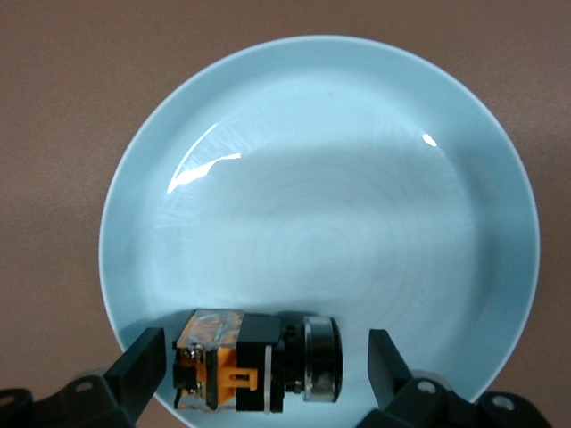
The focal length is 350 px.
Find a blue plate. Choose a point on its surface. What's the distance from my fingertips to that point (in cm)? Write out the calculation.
Where the fingertips would meet: pixel (266, 348), depth ≈ 16.4 cm
Blue plate: pixel (322, 115), depth ≈ 15.0 cm
Forward = object depth − fingertip depth = 15.0 − 16.4 = -1.4 cm
Right of the fingertips ≈ 2.5 cm
Down from the fingertips ≈ -10.7 cm
Distance = √(forward² + right² + down²) = √((-1.4)² + 2.5² + (-10.7)²) = 11.1 cm
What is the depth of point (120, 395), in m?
0.112
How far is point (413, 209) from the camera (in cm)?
15.7
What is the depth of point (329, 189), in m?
0.155
